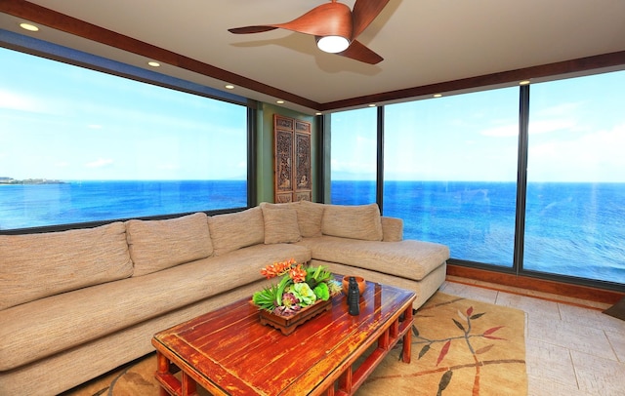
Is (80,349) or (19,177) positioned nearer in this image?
(80,349)

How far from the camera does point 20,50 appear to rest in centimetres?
237

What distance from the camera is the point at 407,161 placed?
14.9 feet

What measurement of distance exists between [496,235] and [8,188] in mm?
5252

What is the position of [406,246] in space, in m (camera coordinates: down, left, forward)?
(0.54, -1.06, 3.26)

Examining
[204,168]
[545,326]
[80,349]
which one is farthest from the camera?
[204,168]

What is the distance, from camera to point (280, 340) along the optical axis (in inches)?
58.9

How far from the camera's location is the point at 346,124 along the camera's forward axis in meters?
5.30

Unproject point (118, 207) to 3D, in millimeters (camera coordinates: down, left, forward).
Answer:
(99, 2069, 3096)

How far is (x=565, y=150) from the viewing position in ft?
11.1

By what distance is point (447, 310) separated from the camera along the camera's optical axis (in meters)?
2.87

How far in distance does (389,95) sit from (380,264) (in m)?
2.41

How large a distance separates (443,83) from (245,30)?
9.03 feet

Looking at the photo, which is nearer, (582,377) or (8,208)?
(582,377)

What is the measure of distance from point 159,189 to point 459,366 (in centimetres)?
343

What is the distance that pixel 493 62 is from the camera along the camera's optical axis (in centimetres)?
300

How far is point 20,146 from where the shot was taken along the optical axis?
2447mm

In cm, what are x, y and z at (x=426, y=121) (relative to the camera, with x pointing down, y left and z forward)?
(-116, -172, 438)

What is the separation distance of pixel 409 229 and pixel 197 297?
3.53m

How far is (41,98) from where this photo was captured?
254cm

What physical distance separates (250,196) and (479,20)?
3428 mm

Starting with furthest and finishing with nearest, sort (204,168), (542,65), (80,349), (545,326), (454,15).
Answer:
1. (204,168)
2. (542,65)
3. (545,326)
4. (454,15)
5. (80,349)

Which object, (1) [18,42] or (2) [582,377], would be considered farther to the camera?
(1) [18,42]
